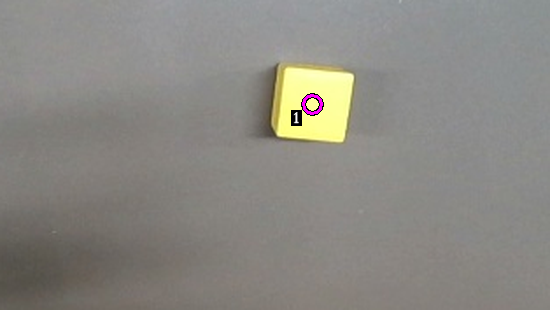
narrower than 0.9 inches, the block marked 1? no
